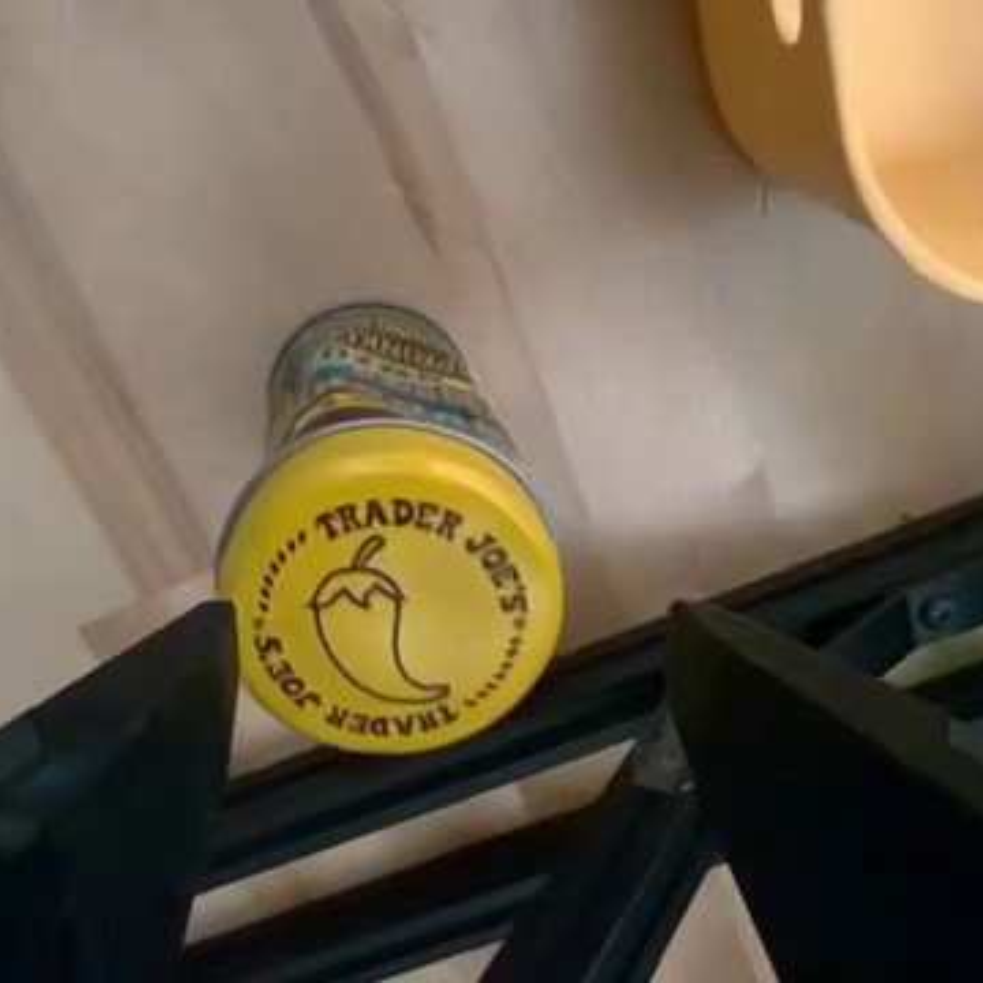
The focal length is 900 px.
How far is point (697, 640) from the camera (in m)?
0.106
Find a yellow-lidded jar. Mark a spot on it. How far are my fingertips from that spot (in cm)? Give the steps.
Where the fingertips would meet: pixel (464, 641), depth: about 10.9 cm
Yellow-lidded jar: pixel (389, 591), depth: about 11.4 cm
Forward = object depth - fingertip depth = 11.4 - 10.9 = 0.5 cm
Right of the fingertips: about -0.9 cm
Down from the fingertips: about -0.6 cm
Total distance = sqrt(forward^2 + right^2 + down^2) = sqrt(0.5^2 + (-0.9)^2 + (-0.6)^2) = 1.2 cm
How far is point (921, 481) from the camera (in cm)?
23.5
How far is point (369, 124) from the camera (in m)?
0.197
